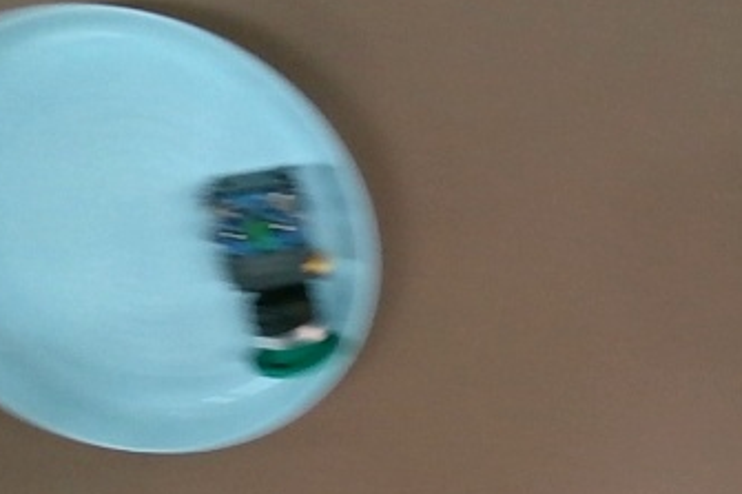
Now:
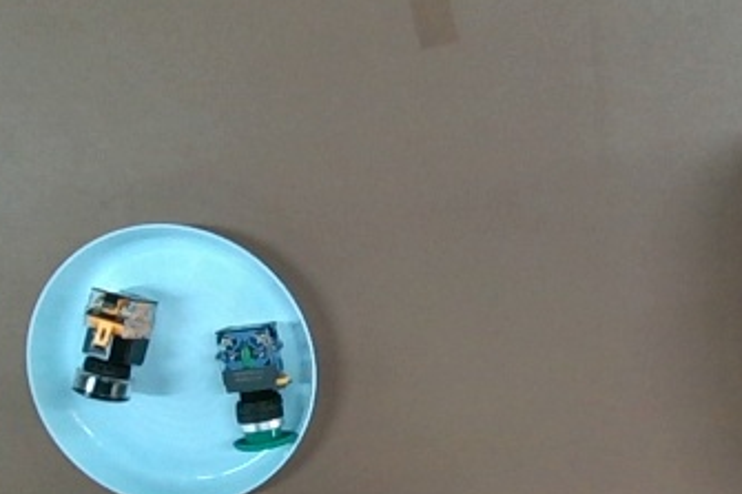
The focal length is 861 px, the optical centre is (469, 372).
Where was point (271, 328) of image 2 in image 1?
[287, 178]
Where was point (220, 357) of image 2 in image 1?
[219, 235]
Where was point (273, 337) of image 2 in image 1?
[293, 194]
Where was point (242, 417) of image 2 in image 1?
[263, 327]
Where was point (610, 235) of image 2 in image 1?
out of view
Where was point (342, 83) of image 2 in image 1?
out of view
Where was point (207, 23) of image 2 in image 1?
out of view
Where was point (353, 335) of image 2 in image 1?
[423, 176]
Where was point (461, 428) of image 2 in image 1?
[590, 305]
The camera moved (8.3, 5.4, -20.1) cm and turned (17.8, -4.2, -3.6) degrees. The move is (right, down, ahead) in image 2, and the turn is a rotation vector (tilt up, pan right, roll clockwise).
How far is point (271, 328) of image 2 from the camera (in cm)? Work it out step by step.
Match in image 1: (287, 178)
Lens distortion: small
Corrected for the turn = (287, 178) rotated by (-17.8, 4.2, 3.6) degrees = (360, 441)
Disparity in y = 441 − 328 = 113 px
Pixels from centre = 441 − 372 = 69 px
Depth = (focal length × move down − pixels from centre × move ahead) / disparity = (861 × 5.4 − 69 × (-20.1)) / 113 = (4649.4 − (-1386.9)) / 113 = 6036.3 / 113 = 53.4 cm
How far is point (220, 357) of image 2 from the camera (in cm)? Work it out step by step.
Match in image 1: (219, 235)
Lens distortion: small
Corrected for the turn = (219, 235) rotated by (-17.8, 4.2, 3.6) degrees = (288, 491)
Disparity in y = 491 − 357 = 134 px
Pixels from centre = 491 − 372 = 119 px
Depth = (focal length × move down − pixels from centre × move ahead) / disparity = (861 × 5.4 − 119 × (-20.1)) / 134 = (4649.4 − (-2391.9)) / 134 = 7041.3 / 134 = 52.5 cm
